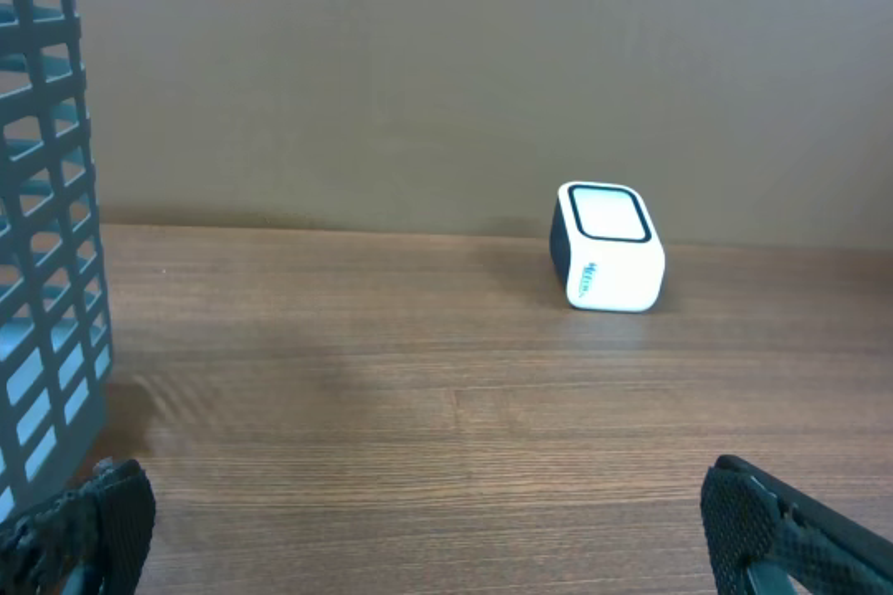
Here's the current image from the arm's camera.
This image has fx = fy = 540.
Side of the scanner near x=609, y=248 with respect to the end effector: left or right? right
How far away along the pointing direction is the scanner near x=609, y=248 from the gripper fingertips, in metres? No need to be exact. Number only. 0.38
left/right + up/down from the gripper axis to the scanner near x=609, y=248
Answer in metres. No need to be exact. 0.16 to the right, 0.10 down
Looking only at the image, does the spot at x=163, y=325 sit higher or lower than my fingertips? higher
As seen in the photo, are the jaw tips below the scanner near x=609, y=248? yes
